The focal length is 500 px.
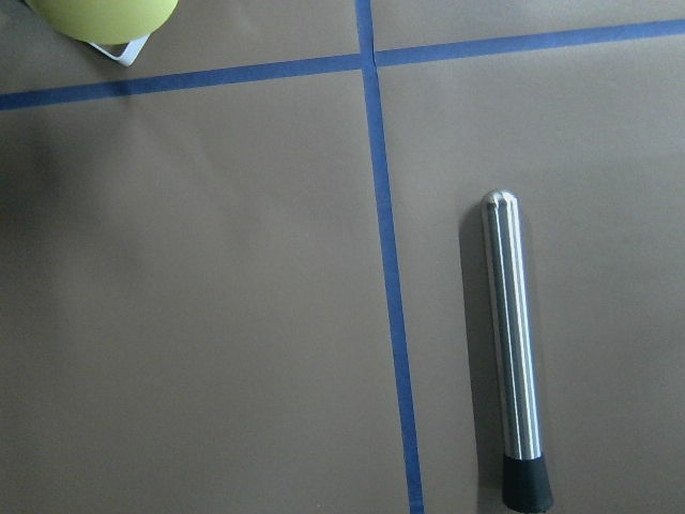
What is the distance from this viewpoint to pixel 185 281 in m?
0.328

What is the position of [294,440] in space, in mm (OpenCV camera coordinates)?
(-33, 123, 339)

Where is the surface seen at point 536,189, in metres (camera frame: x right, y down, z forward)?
(0.128, -0.047, 0.329)

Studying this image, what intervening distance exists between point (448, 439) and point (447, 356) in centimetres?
5.8

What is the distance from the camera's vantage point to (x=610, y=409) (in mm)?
343

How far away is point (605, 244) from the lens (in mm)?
333

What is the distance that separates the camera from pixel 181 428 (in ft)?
1.103

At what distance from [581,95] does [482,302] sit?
0.150 m

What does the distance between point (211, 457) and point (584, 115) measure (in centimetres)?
33.8

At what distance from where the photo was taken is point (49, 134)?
1.045 feet

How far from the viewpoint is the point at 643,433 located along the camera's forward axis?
0.344 metres

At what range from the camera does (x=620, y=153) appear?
329 millimetres

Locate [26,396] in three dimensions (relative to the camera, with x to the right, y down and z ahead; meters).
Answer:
(-0.212, 0.091, 0.331)

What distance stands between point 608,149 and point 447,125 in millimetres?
108

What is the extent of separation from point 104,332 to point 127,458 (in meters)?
0.088

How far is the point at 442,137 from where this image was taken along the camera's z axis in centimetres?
32.5

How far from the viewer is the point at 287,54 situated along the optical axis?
1.045 ft

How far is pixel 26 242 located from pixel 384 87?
254 millimetres

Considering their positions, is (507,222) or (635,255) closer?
(507,222)
